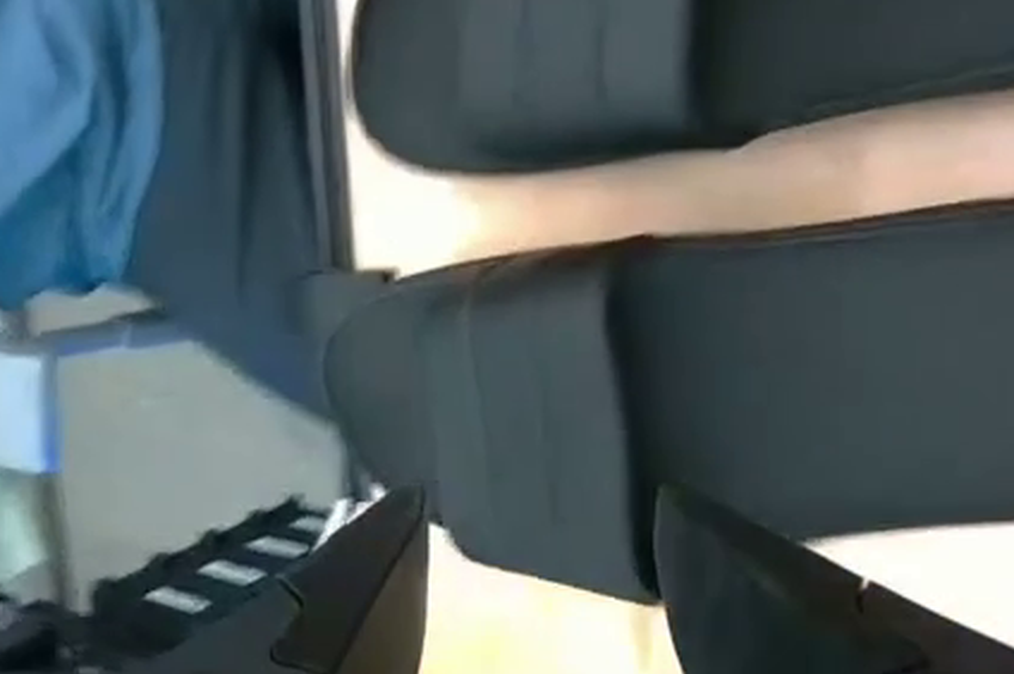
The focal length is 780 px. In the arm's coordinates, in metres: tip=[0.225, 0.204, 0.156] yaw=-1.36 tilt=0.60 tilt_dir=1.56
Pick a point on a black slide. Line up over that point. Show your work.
Black slide: at (776, 378)
Where the gripper would land: (767, 355)
Offset right in the image ≈ 0.003 m
Offset up in the image ≈ -0.007 m
Image right, in the arm's axes = (cos(yaw), sin(yaw)) = (cos(-1.36), sin(-1.36)) = (0.209, -0.978)
Image up, in the arm's axes = (-sin(yaw), cos(yaw)) = (0.978, 0.209)
Move = offset right × image right + offset up × image up = 0.003 × (0.209, -0.978) + (-0.007) × (0.978, 0.209) = (-0.006, -0.004) m
Target = tip + move = (0.225, 0.204) + (-0.006, -0.004) = (0.219, 0.200) m
Distance to move = √((-0.006)² + (-0.004)²) = 0.007 m
Lined up before the move (within 0.02 m)? 0.007 < 0.02, so yes
